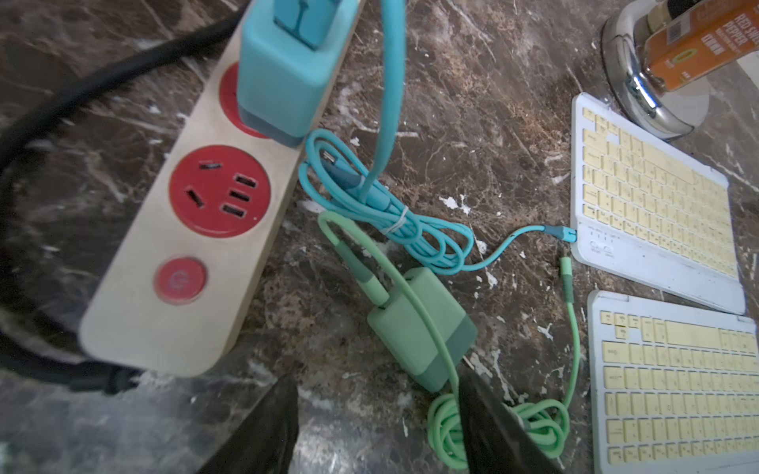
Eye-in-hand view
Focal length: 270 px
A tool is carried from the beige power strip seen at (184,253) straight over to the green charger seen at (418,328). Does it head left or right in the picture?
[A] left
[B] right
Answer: B
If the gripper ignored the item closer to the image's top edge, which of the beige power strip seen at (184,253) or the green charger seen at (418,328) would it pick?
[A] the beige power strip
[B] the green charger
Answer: B
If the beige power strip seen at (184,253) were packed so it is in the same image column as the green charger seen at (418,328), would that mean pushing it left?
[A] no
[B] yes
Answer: A
